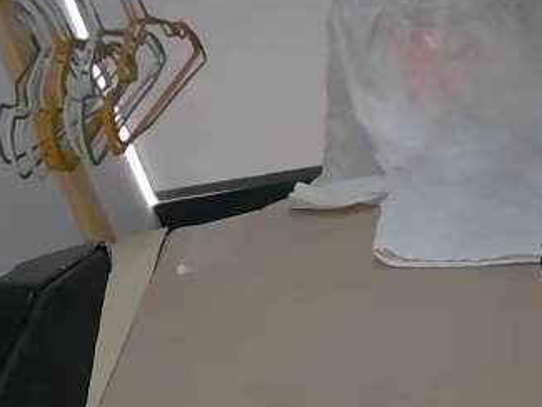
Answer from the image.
Between the point at 89,341 and the point at 389,100, the lens is nearest to the point at 89,341.
The point at 192,272 and the point at 399,209 sit about 0.212 m from each other.
The Euclidean distance from the point at 391,291 to the point at 89,341 measures 0.447 m.
The camera sees the point at 391,291 at a depth of 0.520 m.
Measured from the camera, the point at 192,272 is 0.655 m away.
